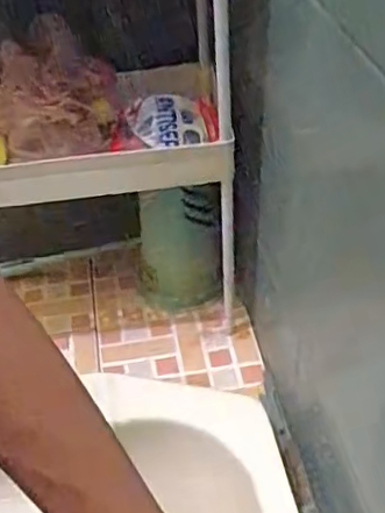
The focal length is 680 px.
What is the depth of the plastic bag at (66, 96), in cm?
76.9
